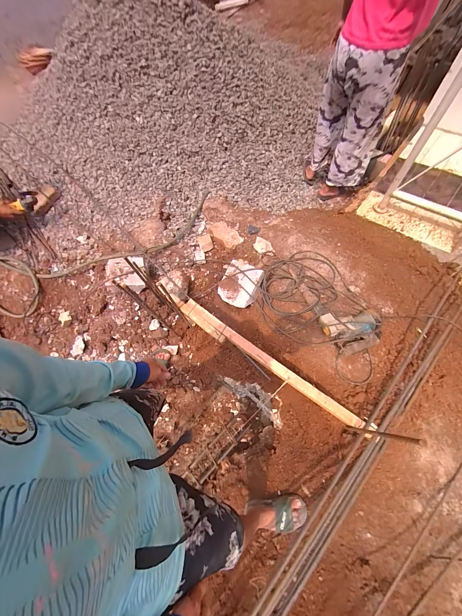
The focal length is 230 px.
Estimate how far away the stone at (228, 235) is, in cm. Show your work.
Endpoints: (211, 224), (238, 245)
True span ≈ 21.1 cm
Apparent span = √((238 - 211)² + (245 - 224)²) = 34 px
Depth = focal length × true span / apparent span = 230 × 21.1 / 34 = 142.7 cm
